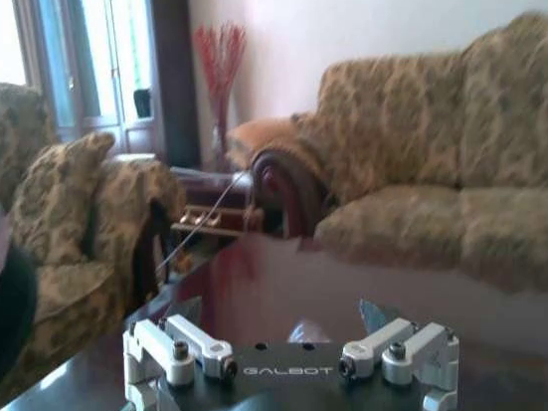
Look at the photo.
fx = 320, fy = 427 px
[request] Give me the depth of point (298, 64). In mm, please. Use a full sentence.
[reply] The estimated depth of point (298, 64) from the camera is 2313 millimetres.
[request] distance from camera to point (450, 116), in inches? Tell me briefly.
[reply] Measured from the camera, point (450, 116) is 66.2 inches away.
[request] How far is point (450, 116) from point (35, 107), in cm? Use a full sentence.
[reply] The real-world distance between point (450, 116) and point (35, 107) is approximately 201.4 centimetres.
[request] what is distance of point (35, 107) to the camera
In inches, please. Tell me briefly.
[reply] Looking through the camera, point (35, 107) is about 56.2 inches away.
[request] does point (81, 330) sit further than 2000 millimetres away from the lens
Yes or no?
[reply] no
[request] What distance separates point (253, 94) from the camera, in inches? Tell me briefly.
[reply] In camera coordinates, point (253, 94) has a depth of 98.5 inches.
